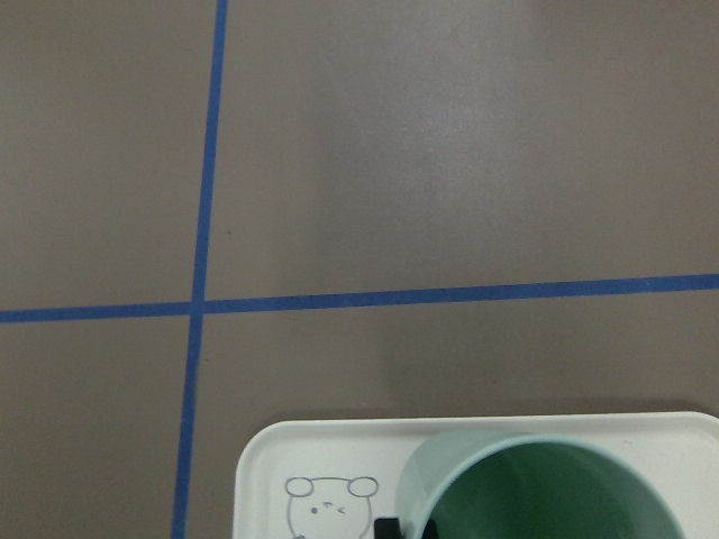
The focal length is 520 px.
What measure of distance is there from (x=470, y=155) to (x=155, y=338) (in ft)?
0.851

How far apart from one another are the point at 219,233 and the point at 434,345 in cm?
17.5

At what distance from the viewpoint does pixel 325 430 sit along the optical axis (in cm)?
33.5

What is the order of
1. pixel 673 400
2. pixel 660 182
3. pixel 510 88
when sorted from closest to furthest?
pixel 673 400 → pixel 660 182 → pixel 510 88

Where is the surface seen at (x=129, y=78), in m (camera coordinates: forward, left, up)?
(0.425, 0.189, 0.156)

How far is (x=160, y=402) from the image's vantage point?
1.168 ft

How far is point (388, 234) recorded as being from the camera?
1.198 ft

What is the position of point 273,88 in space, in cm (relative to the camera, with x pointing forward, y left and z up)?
(40.5, 6.7, 14.0)

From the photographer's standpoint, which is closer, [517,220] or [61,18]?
[517,220]

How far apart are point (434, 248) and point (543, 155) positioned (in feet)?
0.335

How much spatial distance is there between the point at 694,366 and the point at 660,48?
226 mm

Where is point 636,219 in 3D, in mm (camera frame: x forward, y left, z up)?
(347, -185, 32)

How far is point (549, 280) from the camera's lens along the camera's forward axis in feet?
1.129

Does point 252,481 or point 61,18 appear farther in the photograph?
point 61,18

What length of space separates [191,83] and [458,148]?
8.65 inches

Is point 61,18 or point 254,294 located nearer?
point 254,294

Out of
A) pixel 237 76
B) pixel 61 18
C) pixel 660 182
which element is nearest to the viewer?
pixel 660 182

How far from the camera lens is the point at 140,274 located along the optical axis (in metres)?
0.381

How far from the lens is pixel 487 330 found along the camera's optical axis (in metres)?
0.341

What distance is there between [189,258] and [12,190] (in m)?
0.165

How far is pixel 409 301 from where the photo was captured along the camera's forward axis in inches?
13.86

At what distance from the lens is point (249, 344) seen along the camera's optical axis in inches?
14.10

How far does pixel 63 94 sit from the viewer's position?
1.407ft
